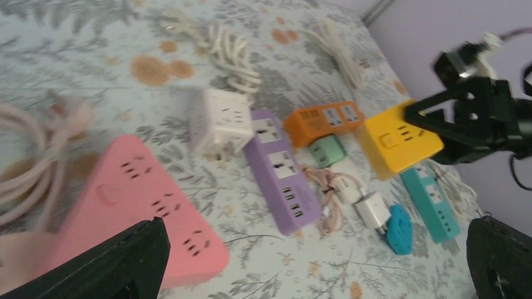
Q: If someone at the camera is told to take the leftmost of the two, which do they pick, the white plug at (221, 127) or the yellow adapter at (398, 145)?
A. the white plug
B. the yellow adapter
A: A
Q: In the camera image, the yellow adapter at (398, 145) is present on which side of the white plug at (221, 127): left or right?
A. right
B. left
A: A
